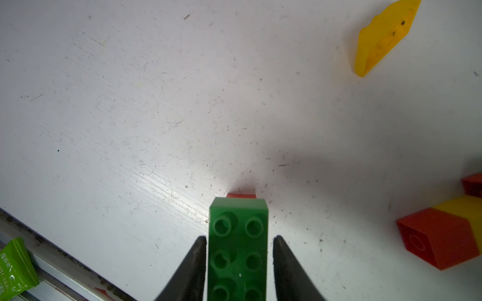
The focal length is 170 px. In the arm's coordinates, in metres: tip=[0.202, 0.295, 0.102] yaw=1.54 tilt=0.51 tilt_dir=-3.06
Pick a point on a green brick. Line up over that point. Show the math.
Green brick: at (238, 216)
Where the gripper would land: (240, 245)
Error right in the image ≈ -0.001 m
Error up in the image ≈ 0.018 m
Image right, in the arm's axes = (cos(yaw), sin(yaw)) = (cos(1.54), sin(1.54)) = (0.031, 1.000)
Image up, in the arm's axes = (-sin(yaw), cos(yaw)) = (-1.000, 0.031)
Move = error right × image right + error up × image up = -0.001 × (0.031, 1.000) + 0.018 × (-1.000, 0.031) = (-0.018, 0.000) m
New position = tip + move = (0.202, 0.295) + (-0.018, 0.000) = (0.184, 0.295) m
Distance to move = √((-0.018)² + 0.000²) = 0.018 m
Lined up already (within 0.02 m)? 0.018 < 0.02, so yes
